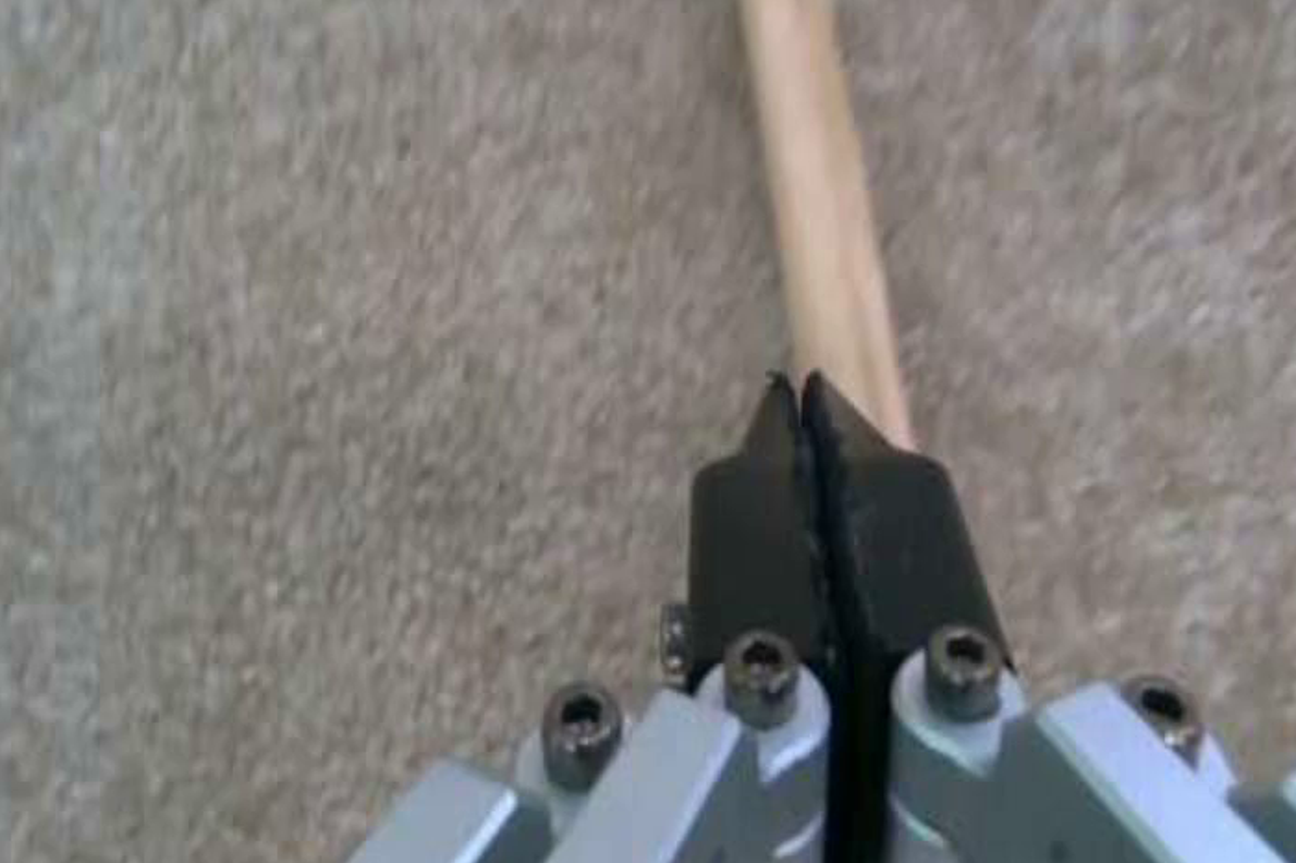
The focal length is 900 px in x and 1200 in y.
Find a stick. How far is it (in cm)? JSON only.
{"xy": [786, 54], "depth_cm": 14.6}
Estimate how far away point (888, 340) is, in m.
0.14
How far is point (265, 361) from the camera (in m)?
0.15
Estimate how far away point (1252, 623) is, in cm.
16.1
